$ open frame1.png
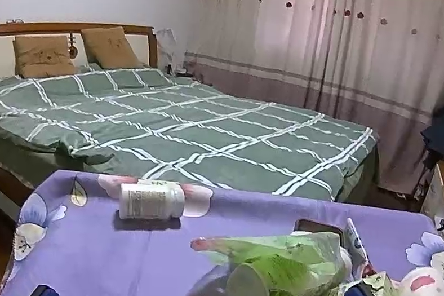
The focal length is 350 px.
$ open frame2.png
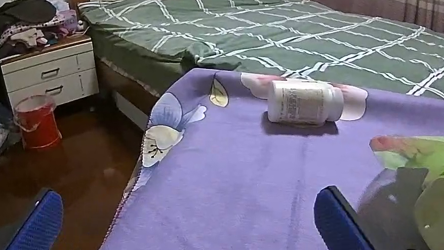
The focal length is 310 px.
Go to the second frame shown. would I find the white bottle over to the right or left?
Right
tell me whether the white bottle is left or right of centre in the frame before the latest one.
Left
